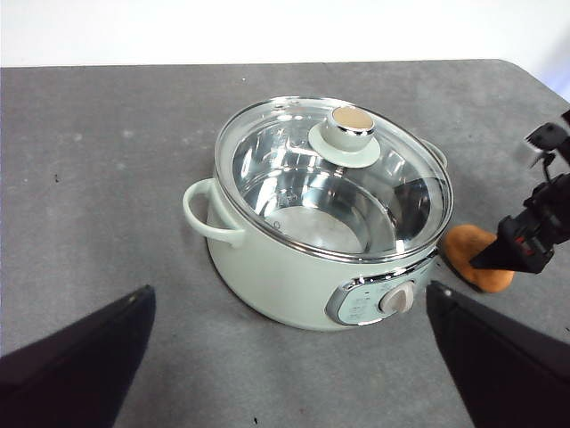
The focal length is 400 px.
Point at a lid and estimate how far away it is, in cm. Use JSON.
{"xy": [327, 176], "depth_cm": 50.9}
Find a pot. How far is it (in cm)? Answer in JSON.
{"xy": [331, 202], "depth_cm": 53.3}
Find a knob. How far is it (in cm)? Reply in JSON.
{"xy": [398, 299], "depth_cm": 36.1}
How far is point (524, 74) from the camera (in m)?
1.007
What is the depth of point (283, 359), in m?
0.400
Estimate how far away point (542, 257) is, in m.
0.411
